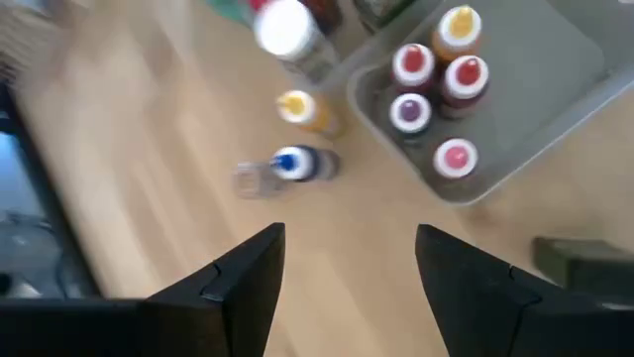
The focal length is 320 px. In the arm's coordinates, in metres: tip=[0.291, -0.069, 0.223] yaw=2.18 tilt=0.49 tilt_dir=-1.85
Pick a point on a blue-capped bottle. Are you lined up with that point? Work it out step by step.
Blue-capped bottle: at (296, 163)
Where the gripper would land: (402, 204)
Gap right in the picture ~ -0.076 m
Gap up in the picture ~ 0.037 m
Picture right, in the arm's axes = (cos(yaw), sin(yaw)) = (cos(2.18), sin(2.18)) = (-0.572, 0.820)
Picture up, in the arm's axes = (-sin(yaw), cos(yaw)) = (-0.820, -0.572)
Move = gap right * picture right + gap up * picture up = -0.076 * (-0.572, 0.820) + 0.037 * (-0.820, -0.572) = (0.013, -0.083) m
Goal = tip + move = (0.291, -0.069) + (0.013, -0.083) = (0.304, -0.152) m
Distance to move = sqrt(0.013**2 + (-0.083)**2) = 0.084 m
Lined up (within 0.02 m)? 0.084 >= 0.02, so no
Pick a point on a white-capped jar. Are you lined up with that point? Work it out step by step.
White-capped jar: at (285, 28)
Where the gripper would land: (402, 204)
Gap right in the picture ~ -0.079 m
Gap up in the picture ~ 0.142 m
Picture right, in the arm's axes = (cos(yaw), sin(yaw)) = (cos(2.18), sin(2.18)) = (-0.572, 0.820)
Picture up, in the arm's axes = (-sin(yaw), cos(yaw)) = (-0.820, -0.572)
Move = gap right * picture right + gap up * picture up = -0.079 * (-0.572, 0.820) + 0.142 * (-0.820, -0.572) = (-0.071, -0.146) m
Goal = tip + move = (0.291, -0.069) + (-0.071, -0.146) = (0.220, -0.215) m
Distance to move = sqrt((-0.071)**2 + (-0.146)**2) = 0.162 m
Lined up (within 0.02 m)? 0.162 >= 0.02, so no
